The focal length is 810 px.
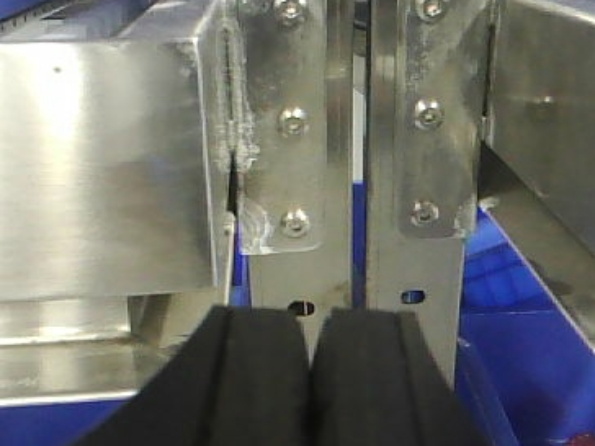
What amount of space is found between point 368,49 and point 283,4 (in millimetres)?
48

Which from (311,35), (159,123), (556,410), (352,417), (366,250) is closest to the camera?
(352,417)

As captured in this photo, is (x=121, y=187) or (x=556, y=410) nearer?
(x=121, y=187)

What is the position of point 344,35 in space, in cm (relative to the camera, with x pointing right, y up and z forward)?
(1.9, 7.5, 32.1)

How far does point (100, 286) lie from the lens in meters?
0.219

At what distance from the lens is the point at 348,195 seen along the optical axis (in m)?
0.345

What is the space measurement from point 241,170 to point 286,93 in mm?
36

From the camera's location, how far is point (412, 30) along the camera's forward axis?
1.040 feet

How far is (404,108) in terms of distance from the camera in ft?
1.095

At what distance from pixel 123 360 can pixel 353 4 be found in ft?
0.550

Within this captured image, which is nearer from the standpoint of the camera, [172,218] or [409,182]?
[172,218]

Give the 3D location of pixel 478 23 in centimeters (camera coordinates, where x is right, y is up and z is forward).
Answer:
(7.1, 7.9, 31.7)

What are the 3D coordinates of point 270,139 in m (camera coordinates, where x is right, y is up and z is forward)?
(-0.011, 0.034, 0.323)

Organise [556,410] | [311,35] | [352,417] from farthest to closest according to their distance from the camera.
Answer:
1. [556,410]
2. [311,35]
3. [352,417]

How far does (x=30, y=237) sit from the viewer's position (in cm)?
19.3

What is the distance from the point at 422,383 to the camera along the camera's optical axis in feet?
0.313

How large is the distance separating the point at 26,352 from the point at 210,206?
0.259 feet

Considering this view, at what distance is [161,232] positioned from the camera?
22.5cm

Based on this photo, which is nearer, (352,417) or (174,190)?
(352,417)

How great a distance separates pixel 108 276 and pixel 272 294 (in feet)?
0.551

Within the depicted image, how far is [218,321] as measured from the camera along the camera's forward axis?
0.110 m

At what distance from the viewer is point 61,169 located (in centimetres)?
18.8
